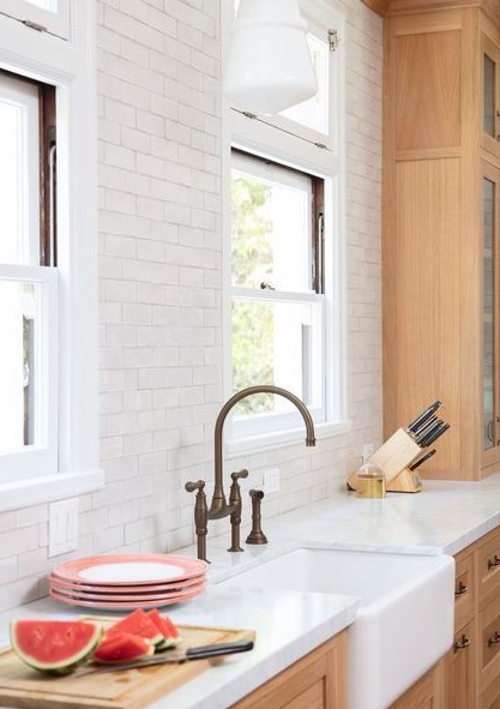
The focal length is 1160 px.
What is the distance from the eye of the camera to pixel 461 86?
15.9ft

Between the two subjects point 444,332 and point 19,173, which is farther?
point 444,332

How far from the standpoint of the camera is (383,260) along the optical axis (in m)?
4.97

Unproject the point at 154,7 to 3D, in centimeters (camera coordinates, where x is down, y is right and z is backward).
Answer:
(-94, -26, -313)

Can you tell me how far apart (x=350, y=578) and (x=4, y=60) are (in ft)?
5.80

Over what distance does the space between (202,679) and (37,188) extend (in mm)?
1296

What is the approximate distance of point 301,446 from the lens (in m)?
4.08

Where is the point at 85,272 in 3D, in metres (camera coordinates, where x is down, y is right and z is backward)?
(-0.20, -0.39, -2.78)

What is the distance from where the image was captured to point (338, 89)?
14.6 feet

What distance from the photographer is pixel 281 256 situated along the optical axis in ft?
13.7

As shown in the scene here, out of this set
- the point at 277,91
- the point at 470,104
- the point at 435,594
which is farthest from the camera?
the point at 470,104

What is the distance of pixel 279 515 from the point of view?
12.7ft

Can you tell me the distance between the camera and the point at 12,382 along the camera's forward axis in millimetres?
2661

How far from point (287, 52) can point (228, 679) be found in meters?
1.28

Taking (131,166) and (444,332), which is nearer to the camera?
(131,166)

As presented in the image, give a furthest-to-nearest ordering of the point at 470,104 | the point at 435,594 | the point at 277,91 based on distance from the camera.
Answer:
the point at 470,104 > the point at 435,594 > the point at 277,91

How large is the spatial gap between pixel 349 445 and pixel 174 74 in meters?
1.85

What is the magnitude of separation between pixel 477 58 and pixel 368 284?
1.06 meters

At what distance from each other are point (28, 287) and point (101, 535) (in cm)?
64

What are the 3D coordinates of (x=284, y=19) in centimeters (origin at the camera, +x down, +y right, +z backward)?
(-71, 7, -245)

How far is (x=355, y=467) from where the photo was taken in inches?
182

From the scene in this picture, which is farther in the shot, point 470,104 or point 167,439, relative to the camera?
point 470,104

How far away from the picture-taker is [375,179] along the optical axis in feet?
16.0
